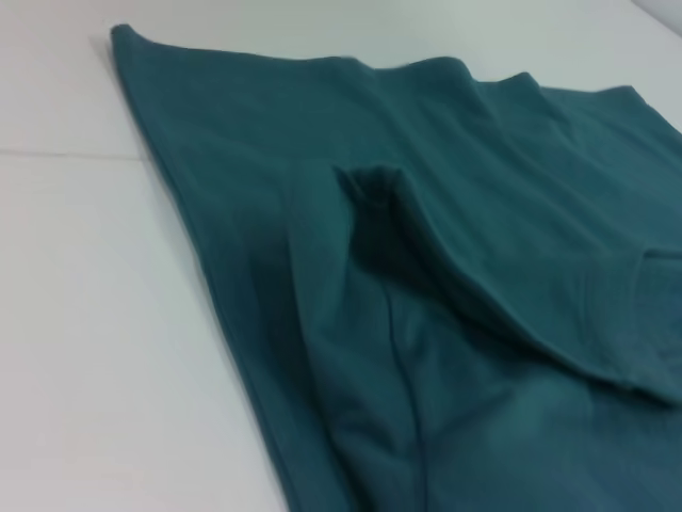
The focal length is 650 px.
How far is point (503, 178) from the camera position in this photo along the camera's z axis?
44.3cm

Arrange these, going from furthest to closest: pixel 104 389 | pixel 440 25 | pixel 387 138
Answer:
pixel 440 25 → pixel 387 138 → pixel 104 389

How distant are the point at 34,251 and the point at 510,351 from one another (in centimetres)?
20.8

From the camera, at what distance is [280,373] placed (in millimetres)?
258

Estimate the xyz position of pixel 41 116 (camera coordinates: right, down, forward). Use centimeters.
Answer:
(-15.2, -7.5, 34.0)

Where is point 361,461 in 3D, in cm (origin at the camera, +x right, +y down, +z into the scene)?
(1.0, 7.3, 23.5)

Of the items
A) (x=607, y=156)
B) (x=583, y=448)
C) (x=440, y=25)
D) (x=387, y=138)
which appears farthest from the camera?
(x=440, y=25)

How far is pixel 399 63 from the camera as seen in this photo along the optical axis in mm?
547

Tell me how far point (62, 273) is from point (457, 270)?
0.162 meters

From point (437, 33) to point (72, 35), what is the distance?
35.4cm

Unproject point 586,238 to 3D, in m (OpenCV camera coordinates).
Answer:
(0.159, -0.014, 0.411)

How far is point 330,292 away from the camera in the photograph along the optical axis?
0.251m

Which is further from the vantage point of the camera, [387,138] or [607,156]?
[607,156]

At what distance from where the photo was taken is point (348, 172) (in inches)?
10.08

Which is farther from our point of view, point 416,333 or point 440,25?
point 440,25

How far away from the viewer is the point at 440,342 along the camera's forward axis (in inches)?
11.21

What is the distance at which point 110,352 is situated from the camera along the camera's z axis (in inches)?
9.71

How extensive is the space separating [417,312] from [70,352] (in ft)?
0.468

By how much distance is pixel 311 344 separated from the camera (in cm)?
25.1

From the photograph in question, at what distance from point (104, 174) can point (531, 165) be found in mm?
285

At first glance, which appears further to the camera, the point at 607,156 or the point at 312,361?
the point at 607,156

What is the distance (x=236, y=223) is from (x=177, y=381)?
0.322 feet

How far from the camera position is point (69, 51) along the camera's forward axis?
397 millimetres
